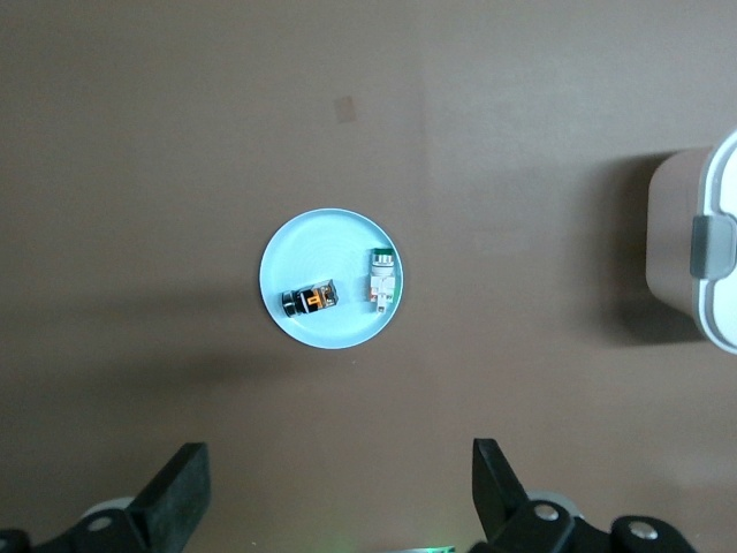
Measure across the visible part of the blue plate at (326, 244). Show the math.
True span ≈ 18.4 cm
Edge pixels: (331, 209), (331, 348)
Span in pixels = 348 - 209 = 139 px
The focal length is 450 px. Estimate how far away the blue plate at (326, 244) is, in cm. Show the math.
Depth = focal length × true span / span in pixels = 450 × 18.4 / 139 = 59.6 cm
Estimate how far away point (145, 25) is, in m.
0.531
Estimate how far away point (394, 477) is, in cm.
65.0
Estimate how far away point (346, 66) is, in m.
0.541
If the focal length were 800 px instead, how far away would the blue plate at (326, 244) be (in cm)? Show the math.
Depth = focal length × true span / span in pixels = 800 × 18.4 / 139 = 105.9 cm
